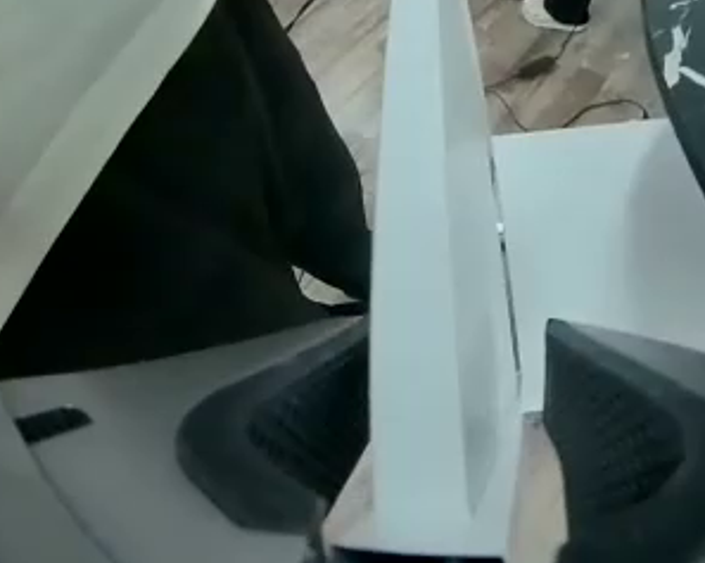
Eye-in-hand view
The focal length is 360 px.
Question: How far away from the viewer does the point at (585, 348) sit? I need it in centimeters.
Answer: 8.4

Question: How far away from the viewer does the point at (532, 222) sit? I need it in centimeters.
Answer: 43.0

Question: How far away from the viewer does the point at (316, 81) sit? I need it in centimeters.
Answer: 124.2

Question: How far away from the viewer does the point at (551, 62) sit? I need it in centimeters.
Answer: 88.2

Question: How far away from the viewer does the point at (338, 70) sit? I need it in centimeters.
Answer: 121.9

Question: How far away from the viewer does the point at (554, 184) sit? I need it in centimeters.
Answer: 42.6

